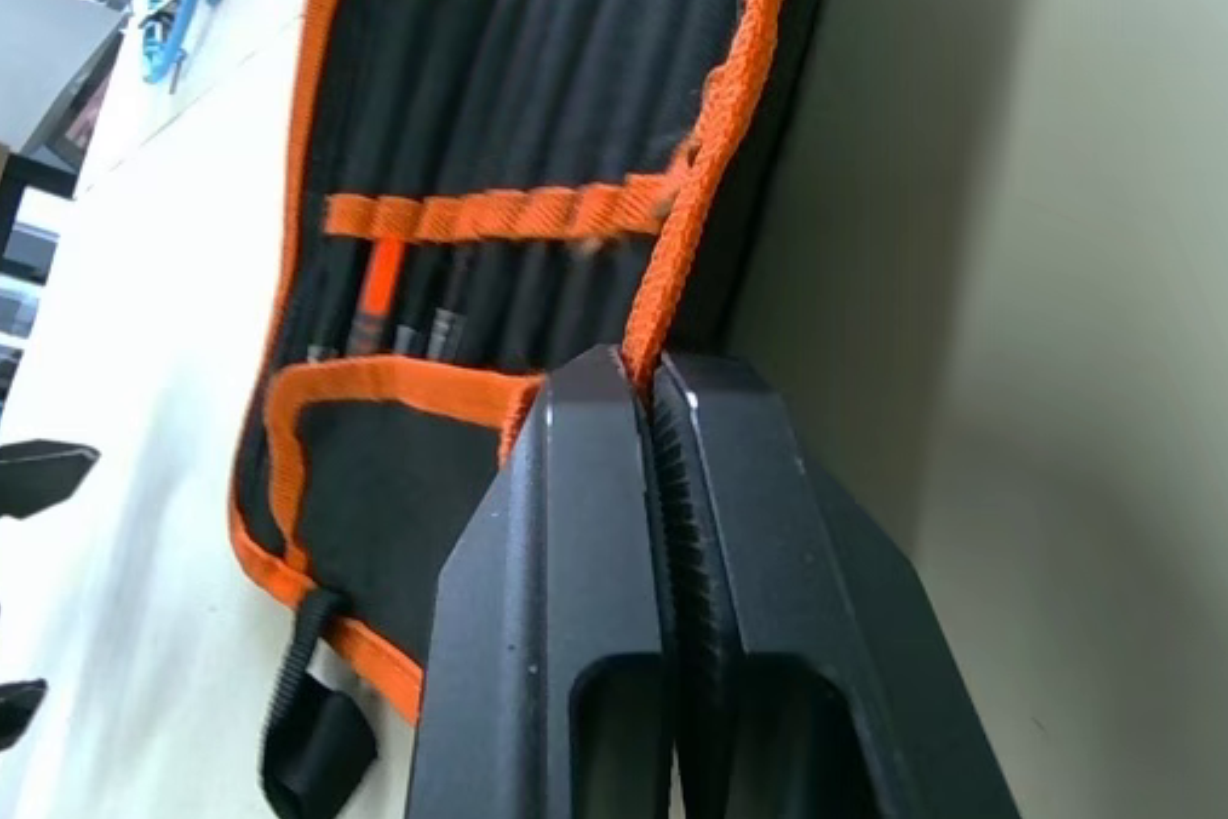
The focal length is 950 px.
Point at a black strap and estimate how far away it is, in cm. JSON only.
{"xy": [316, 747], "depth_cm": 18.2}
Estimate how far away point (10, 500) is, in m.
0.313
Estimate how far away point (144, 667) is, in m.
0.314
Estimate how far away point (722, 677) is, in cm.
5.9
